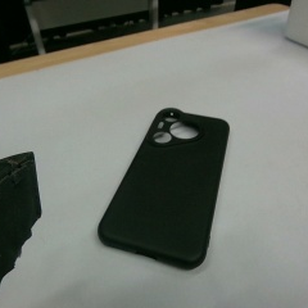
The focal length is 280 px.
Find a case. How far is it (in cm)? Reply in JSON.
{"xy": [167, 186], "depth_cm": 22.3}
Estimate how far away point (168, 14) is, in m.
2.352
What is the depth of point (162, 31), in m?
0.551
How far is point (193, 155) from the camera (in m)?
0.249
